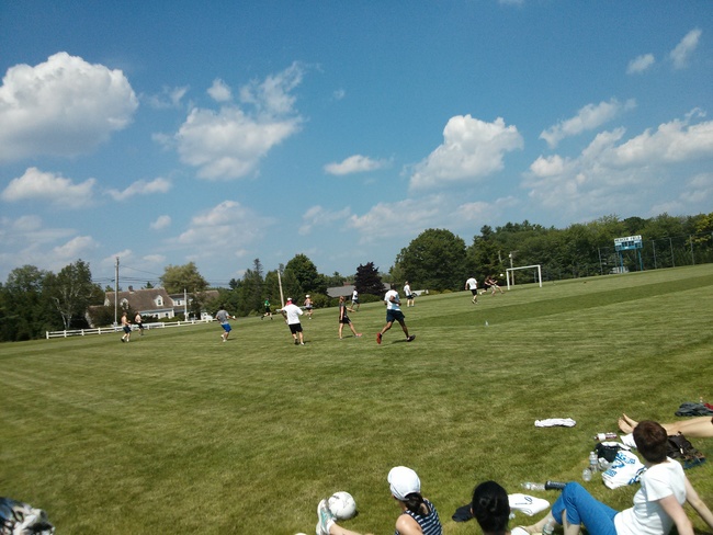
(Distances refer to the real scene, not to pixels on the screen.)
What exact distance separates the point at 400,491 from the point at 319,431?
13.7 ft

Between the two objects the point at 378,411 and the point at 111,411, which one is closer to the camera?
the point at 378,411

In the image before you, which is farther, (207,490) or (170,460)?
(170,460)

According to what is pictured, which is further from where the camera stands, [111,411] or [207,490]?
[111,411]

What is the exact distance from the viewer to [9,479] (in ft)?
25.1

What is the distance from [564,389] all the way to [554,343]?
15.6 feet

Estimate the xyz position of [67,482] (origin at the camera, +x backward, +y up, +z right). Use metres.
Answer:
(-7.23, -3.00, -4.02)

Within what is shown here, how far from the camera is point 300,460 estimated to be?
690 centimetres

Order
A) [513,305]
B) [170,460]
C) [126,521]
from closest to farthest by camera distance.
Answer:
1. [126,521]
2. [170,460]
3. [513,305]

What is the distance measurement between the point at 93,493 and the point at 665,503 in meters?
6.46

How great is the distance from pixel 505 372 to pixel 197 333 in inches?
1227

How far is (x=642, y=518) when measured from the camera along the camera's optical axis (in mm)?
3785

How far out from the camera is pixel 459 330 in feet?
60.9

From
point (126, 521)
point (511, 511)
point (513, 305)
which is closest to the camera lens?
point (511, 511)

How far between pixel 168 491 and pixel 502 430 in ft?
14.4

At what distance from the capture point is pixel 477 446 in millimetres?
6539

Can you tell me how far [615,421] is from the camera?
673cm

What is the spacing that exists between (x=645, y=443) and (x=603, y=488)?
1.66 meters

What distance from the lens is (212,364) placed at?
57.6ft

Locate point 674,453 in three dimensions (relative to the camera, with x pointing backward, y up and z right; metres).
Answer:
(-5.23, -1.87, 3.20)

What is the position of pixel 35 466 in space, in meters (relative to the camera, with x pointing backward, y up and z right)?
(-8.16, -3.13, -5.04)

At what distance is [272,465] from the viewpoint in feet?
22.6

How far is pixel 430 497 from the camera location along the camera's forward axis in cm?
533
